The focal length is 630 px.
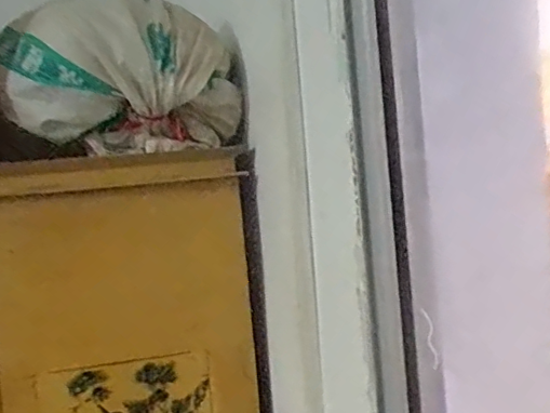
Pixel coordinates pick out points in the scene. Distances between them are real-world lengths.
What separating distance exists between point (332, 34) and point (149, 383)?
604 mm

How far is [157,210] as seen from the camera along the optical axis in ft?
3.16

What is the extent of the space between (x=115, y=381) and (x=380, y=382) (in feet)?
1.66

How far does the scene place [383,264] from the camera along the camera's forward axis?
537 millimetres

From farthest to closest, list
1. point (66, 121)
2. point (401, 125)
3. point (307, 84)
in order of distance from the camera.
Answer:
point (66, 121) → point (307, 84) → point (401, 125)

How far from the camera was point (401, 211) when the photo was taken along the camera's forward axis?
0.52m

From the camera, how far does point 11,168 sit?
0.89m

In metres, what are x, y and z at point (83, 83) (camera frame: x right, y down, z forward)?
(-0.267, -0.171, 0.884)

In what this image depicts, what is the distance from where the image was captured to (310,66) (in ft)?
2.19

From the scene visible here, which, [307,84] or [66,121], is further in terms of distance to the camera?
[66,121]

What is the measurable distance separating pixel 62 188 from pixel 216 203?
0.23m

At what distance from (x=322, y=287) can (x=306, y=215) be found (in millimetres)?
82

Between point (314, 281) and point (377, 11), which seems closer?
point (377, 11)

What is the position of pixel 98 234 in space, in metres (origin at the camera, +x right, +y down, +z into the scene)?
(-0.263, 0.041, 0.943)

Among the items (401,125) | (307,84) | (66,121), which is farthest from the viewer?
(66,121)

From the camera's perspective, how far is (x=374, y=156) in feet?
1.74

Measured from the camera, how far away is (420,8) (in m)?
0.59

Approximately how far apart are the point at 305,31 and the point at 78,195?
44.3 cm

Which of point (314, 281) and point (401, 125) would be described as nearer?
point (401, 125)

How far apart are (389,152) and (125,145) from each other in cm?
57.6

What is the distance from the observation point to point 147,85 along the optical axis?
899mm

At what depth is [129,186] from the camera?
939 mm

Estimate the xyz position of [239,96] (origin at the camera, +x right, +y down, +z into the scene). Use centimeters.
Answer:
(-5.7, -17.6, 100.6)
